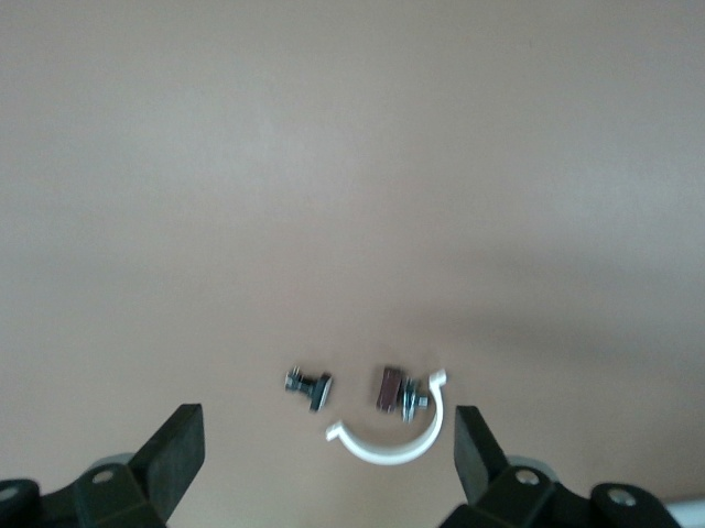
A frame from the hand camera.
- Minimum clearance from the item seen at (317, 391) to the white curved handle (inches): 1.5
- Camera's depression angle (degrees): 81
